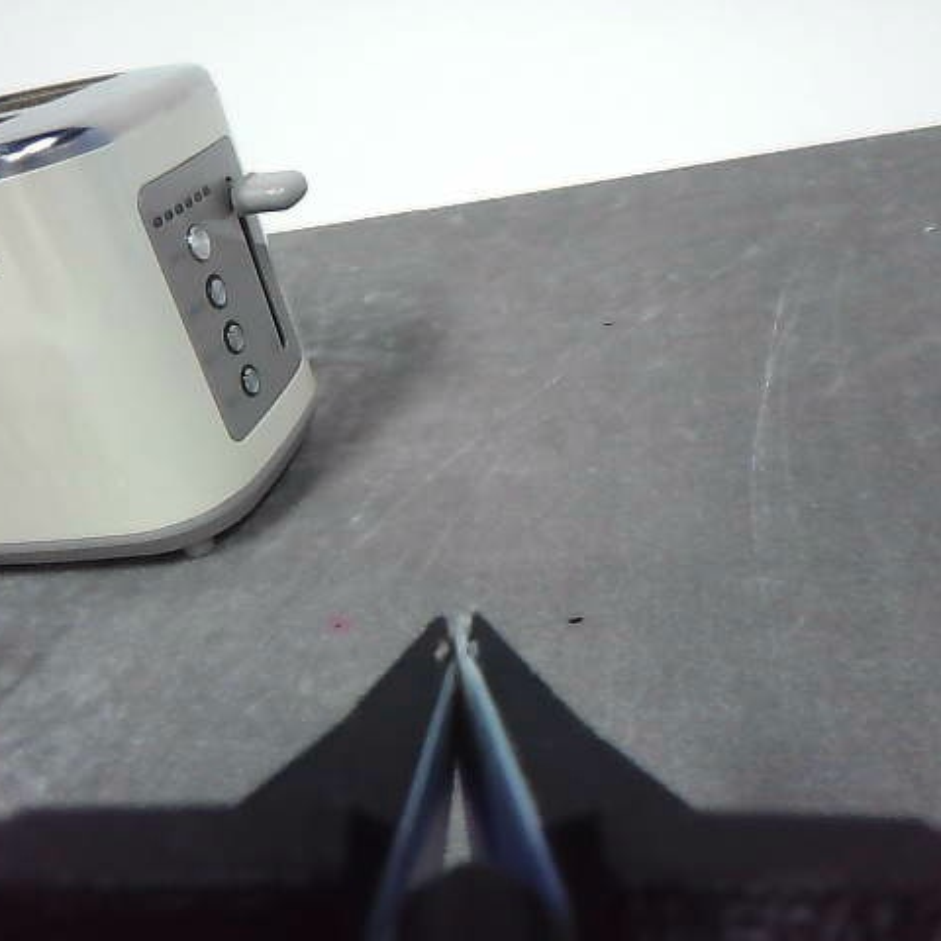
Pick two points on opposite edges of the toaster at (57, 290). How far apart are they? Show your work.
True size ≈ 20.3 cm
Endpoints: (48, 87), (71, 559)
Size in the image = sqrt((71 - 48)^2 + (559 - 87)^2) = 473 px
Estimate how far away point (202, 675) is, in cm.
32.8
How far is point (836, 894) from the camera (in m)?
0.053
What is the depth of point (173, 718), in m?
0.312
